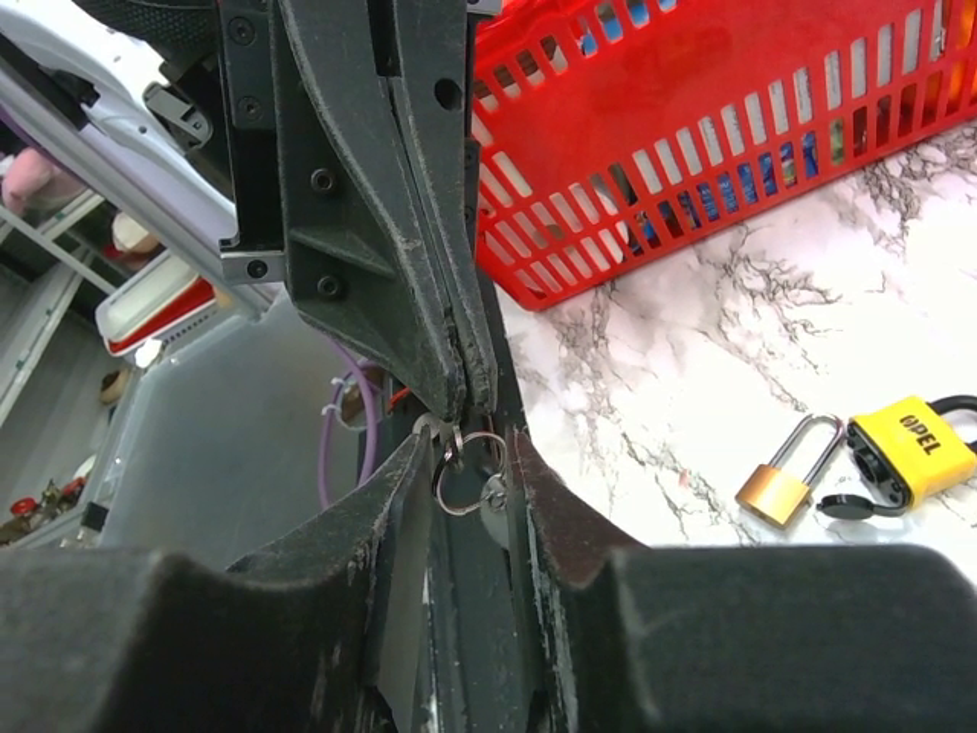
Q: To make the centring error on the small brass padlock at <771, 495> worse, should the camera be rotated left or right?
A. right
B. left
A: B.
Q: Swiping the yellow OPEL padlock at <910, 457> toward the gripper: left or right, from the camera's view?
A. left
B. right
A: A.
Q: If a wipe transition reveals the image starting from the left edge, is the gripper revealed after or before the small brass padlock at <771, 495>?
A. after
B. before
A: B.
